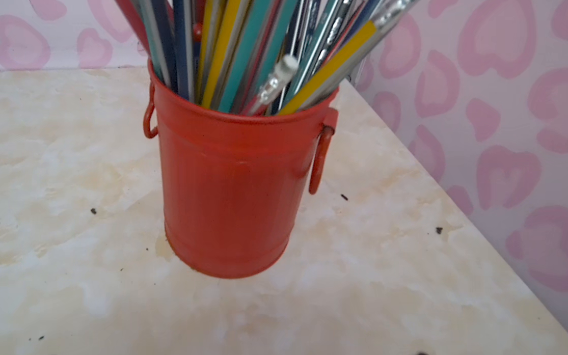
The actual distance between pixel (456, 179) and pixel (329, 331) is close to 24.6 cm.
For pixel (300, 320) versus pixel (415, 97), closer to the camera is pixel (300, 320).
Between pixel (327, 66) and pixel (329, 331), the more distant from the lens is pixel (329, 331).
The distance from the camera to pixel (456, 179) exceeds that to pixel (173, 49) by 25.5 cm.
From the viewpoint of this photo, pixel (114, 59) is 39.8 cm away.
